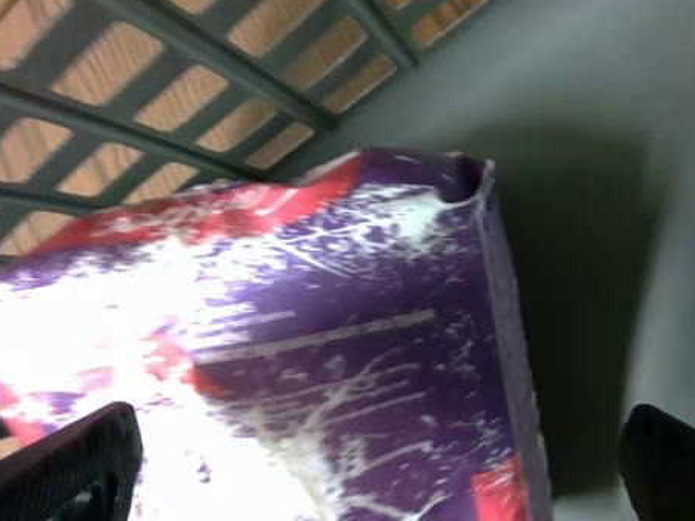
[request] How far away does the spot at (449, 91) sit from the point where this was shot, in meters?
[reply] approx. 0.176 m
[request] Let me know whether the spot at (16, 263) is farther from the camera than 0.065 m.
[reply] yes
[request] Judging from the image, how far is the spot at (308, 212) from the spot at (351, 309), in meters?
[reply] approx. 0.020 m
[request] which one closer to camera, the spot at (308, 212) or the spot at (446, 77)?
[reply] the spot at (308, 212)
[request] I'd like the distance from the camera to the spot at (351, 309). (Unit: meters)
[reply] approx. 0.097 m
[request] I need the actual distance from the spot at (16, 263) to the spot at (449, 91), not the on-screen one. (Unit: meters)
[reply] approx. 0.140 m
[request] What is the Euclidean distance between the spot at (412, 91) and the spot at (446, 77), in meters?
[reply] approx. 0.013 m
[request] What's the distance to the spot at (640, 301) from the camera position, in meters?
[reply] approx. 0.156 m
